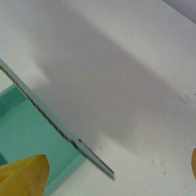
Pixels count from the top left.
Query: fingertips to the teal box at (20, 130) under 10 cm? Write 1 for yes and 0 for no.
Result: 0
